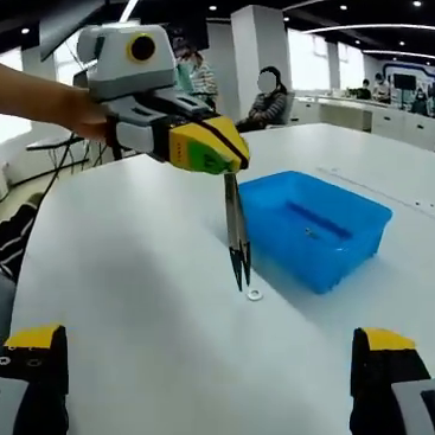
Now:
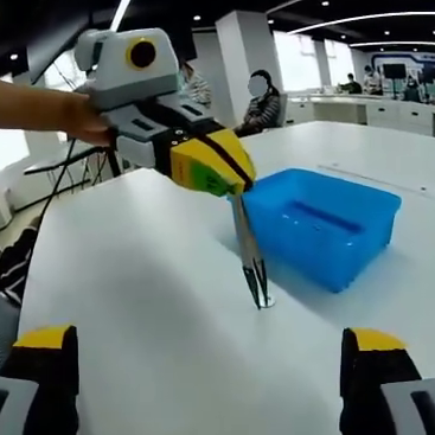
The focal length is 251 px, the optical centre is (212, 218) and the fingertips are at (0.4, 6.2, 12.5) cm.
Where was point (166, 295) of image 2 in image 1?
[155, 283]
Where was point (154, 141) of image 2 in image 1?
[153, 126]
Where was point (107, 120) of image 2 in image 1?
[107, 108]
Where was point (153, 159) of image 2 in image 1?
[152, 143]
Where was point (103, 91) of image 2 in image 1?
[104, 82]
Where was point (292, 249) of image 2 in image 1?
[282, 248]
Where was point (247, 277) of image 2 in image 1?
[232, 260]
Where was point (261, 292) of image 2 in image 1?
[244, 274]
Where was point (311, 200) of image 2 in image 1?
[306, 204]
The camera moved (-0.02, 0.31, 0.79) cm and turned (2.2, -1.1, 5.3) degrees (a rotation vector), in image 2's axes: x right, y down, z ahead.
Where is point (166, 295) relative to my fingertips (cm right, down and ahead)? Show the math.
In image 1: (155, 283)
Lens distortion: small
Without the rotation = (155, 283) rotated by (-2.2, 1.1, -5.3) degrees = (166, 298)
Disparity in y = 298 - 295 = 3 px, too small to triangulate
Estimated depth ≈ 23.1 cm
Right of the camera ≈ -4.4 cm
Down from the camera ≈ 7.4 cm
Offset = (right, down, depth) - fingertips = (-4.4, 7.4, 23.1) - (0.4, 6.2, 12.5) = (-4.8, 1.2, 10.6) cm
Would the fingertips close on that exact spot? no
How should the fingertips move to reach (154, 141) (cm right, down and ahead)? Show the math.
In image 1: (153, 126)
Lens distortion: small
Without the rotation = (153, 126) rotated by (-2.2, 1.1, -5.3) degrees = (151, 143)
Disparity in x = 151 - 154 = -3 px, too small to triangulate
Estimated depth ≈ 15.5 cm
Right of the camera ≈ -3.8 cm
Down from the camera ≈ -5.0 cm
Offset = (right, down, depth) - fingertips = (-3.8, -5.0, 15.5) - (0.4, 6.2, 12.5) = (-4.2, -11.2, 3.0) cm
Would the fingertips close on that exact spot? no
